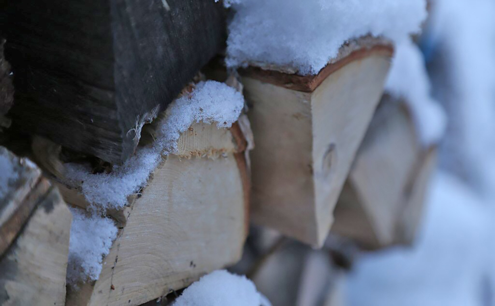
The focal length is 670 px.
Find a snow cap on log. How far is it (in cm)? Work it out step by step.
Position in the image: (165, 143)
Endpoints: (87, 198), (234, 90)
Apparent size = sqrt((234 - 87)**2 + (198 - 90)**2) = 182 px
Physical size ~ 10.9 cm
Distance from the camera = focal length * physical size / apparent size = 670 * 10.9 / 182 = 40.1 cm
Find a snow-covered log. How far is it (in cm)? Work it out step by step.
Position in the image: (311, 136)
Endpoints: (272, 226), (350, 41)
Apparent size = sqrt((350 - 272)**2 + (226 - 41)**2) = 201 px
Physical size ~ 14.4 cm
Distance from the camera = focal length * physical size / apparent size = 670 * 14.4 / 201 = 48.0 cm
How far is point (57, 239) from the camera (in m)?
0.363
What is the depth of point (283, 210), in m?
0.531
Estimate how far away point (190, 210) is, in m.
0.437
